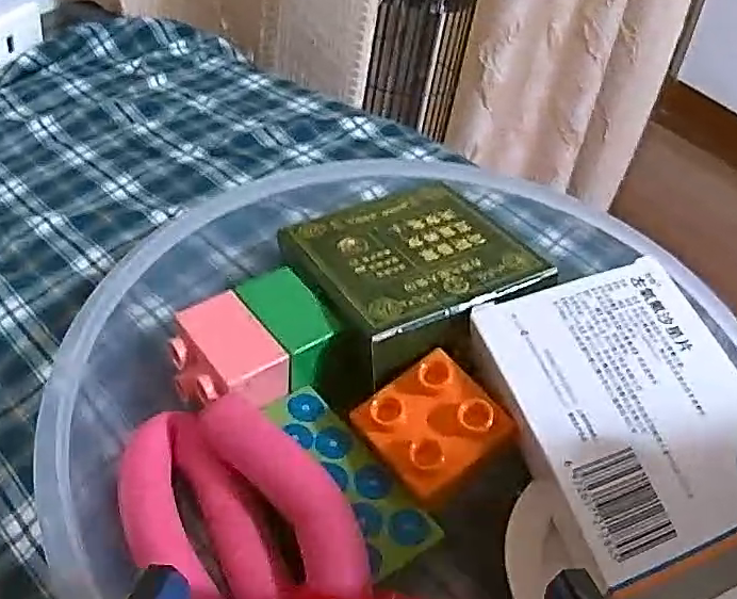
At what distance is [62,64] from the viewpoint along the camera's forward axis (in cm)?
36.3

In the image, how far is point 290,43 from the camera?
1.611 feet

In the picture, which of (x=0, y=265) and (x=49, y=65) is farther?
(x=49, y=65)

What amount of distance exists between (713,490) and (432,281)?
0.10 metres

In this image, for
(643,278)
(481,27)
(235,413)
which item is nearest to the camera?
(235,413)

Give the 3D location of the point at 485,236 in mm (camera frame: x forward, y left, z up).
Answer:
(207, -37, 21)

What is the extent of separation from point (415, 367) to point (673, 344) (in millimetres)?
71

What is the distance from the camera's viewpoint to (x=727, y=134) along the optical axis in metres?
2.14

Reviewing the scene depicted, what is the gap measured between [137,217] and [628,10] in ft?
3.84

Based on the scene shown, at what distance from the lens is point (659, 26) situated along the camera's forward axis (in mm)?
1114

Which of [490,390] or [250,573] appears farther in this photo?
[490,390]

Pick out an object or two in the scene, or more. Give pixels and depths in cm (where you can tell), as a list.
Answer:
- green box (415,258): 19.8 cm
- white medicine box (650,428): 14.8 cm
- orange brick (433,428): 16.3 cm
- clear plastic bowl (55,428)

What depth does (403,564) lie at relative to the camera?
0.488 feet

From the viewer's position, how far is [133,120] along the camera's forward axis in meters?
0.32

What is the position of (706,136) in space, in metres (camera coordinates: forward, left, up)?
(2.197, -1.256, 0.652)

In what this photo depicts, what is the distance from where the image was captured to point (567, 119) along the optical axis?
115.4cm

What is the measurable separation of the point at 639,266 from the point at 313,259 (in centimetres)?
9.7

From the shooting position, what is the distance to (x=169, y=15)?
1.591 ft
